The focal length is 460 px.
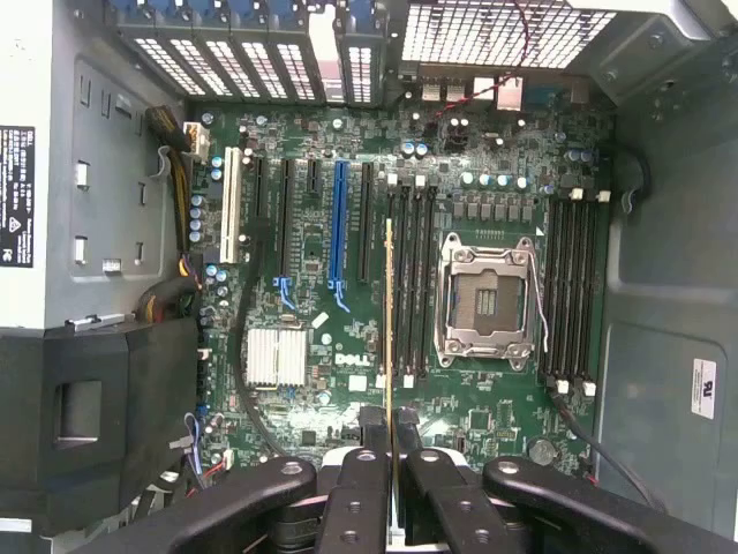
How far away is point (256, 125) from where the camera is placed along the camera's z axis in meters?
0.35

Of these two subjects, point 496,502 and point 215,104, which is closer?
point 496,502

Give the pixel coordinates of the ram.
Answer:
[390, 324]

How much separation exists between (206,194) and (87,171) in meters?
0.12

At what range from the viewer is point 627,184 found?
33.0 centimetres

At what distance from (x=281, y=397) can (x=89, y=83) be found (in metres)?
0.24

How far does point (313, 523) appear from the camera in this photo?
9.7 centimetres

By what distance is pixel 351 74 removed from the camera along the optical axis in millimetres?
288

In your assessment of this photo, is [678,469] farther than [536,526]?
Yes

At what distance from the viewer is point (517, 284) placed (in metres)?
0.35

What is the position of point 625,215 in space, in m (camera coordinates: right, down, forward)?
(0.191, -0.050, 0.335)

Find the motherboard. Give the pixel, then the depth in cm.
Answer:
[300,426], 35.5 cm

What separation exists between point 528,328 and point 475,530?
29.1 centimetres

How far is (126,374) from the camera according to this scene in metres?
0.24

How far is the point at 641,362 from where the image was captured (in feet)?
0.99

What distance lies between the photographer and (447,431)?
1.163 ft

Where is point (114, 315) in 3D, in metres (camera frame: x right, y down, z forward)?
(-0.148, 0.019, 0.265)

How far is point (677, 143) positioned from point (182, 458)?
15.38 inches
